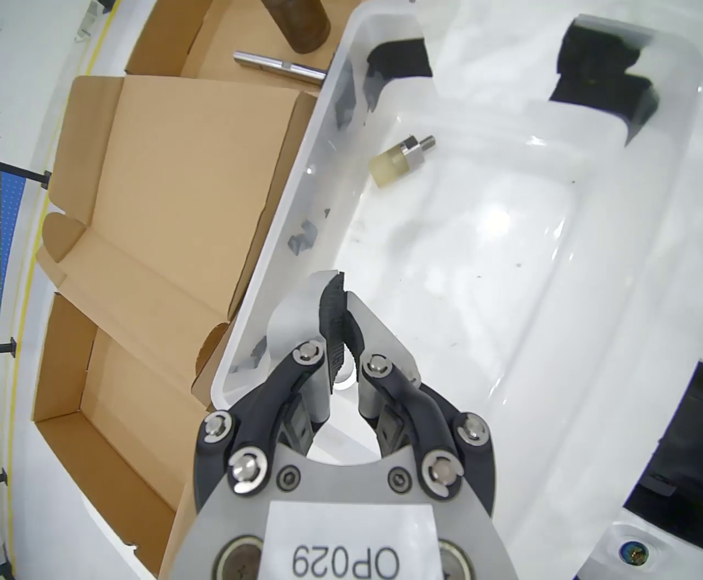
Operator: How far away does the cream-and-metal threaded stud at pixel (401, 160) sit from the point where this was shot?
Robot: About 22.2 cm.
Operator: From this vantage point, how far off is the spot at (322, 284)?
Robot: About 12.1 cm.
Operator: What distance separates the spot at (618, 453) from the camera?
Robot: About 17.6 cm.
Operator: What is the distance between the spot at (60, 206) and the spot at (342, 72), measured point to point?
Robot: About 39.8 cm.
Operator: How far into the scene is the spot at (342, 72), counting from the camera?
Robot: About 16.9 cm.
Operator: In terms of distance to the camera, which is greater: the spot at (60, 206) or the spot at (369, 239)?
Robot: The spot at (60, 206).
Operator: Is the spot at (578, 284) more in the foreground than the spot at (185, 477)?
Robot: Yes.
